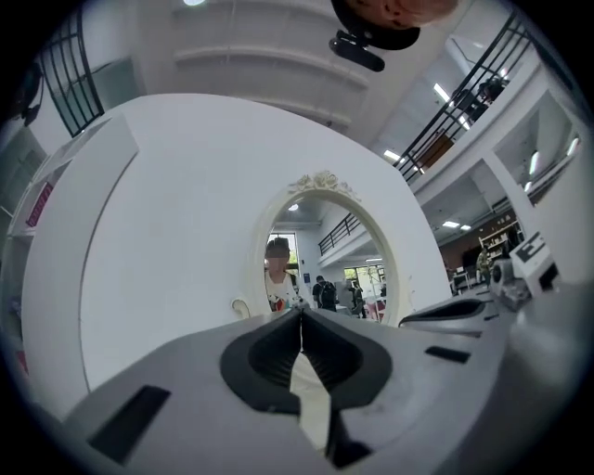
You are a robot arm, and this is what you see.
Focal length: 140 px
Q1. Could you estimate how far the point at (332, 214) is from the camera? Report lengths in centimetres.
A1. 55.9

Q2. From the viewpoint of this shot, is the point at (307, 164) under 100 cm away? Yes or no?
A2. Yes.

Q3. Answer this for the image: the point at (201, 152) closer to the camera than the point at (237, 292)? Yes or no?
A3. No.

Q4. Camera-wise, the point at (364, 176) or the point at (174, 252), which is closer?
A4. point at (174, 252)

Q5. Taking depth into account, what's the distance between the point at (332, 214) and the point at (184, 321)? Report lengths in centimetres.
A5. 60.8

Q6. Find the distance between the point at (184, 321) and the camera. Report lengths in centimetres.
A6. 26.5

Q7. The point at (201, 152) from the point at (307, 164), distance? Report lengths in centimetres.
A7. 49.8

